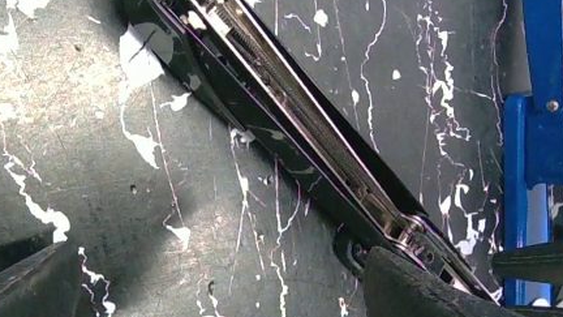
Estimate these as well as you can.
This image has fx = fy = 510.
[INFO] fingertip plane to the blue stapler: 10.7 centimetres
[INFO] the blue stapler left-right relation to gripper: right
